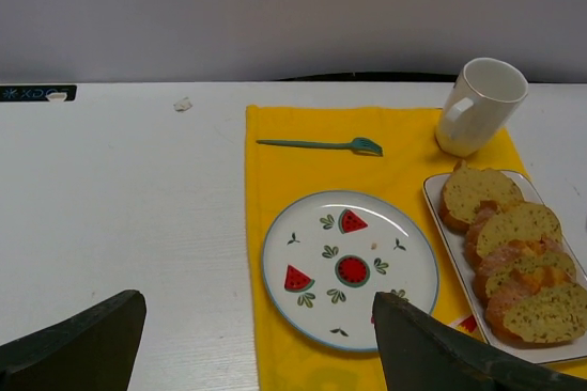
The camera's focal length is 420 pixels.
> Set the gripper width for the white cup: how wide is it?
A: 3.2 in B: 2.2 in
A
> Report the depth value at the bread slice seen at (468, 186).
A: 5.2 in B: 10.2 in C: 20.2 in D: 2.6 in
C
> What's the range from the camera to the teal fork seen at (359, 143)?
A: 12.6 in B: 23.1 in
B
